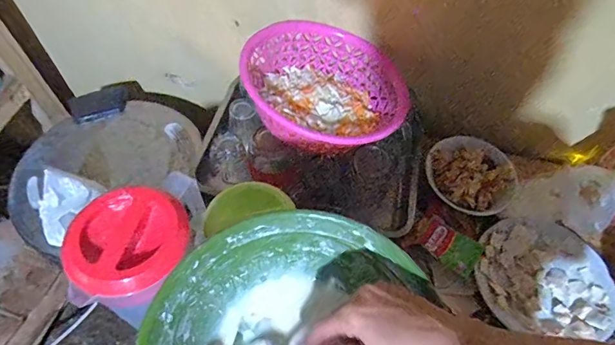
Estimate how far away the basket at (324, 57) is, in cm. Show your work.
Opposite edges: (243, 85), (407, 87)
Physical size ≈ 26.8 cm
Apparent size = √((407 − 243)² + (87 − 85)²) = 164 px
Focal length ≈ 420 px
Distance from the camera = focal length × physical size / apparent size = 420 × 26.8 / 164 = 68.6 cm
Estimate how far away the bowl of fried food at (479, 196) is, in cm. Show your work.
Opposite edges: (425, 175), (517, 175)
Physical size ≈ 15.9 cm
Apparent size = 517 − 425 = 92 px
Distance from the camera = focal length × physical size / apparent size = 420 × 15.9 / 92 = 72.6 cm
